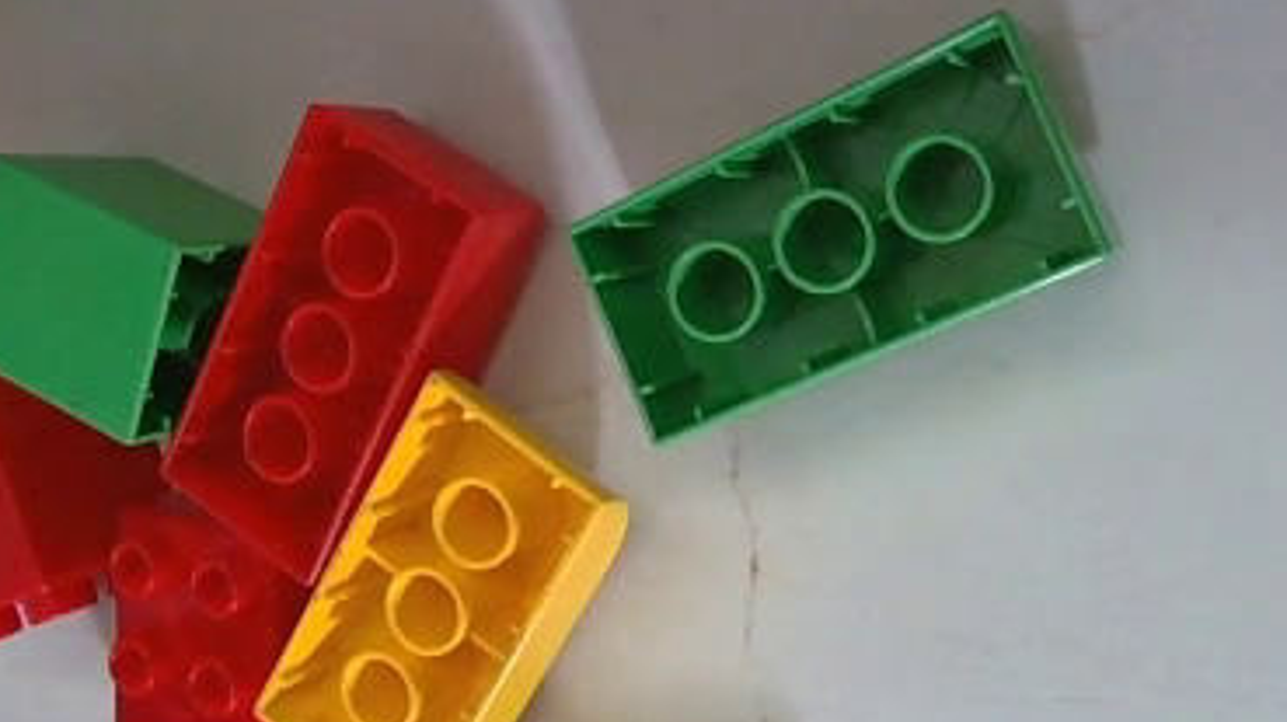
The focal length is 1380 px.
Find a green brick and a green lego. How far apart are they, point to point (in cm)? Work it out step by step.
Green brick: at (919, 200), depth ≈ 16.9 cm
Green lego: at (106, 259), depth ≈ 19.8 cm
Gap in the image plane ≈ 11.4 cm
Depth gap = 19.8 - 16.9 = 2.9 cm
Straight-line distance = √(gap in the image plane² + depth gap²) = √(11.4² + 2.9²) = 11.8 cm
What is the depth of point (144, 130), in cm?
23.2
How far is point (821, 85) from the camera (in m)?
0.191
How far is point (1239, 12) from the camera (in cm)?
17.2
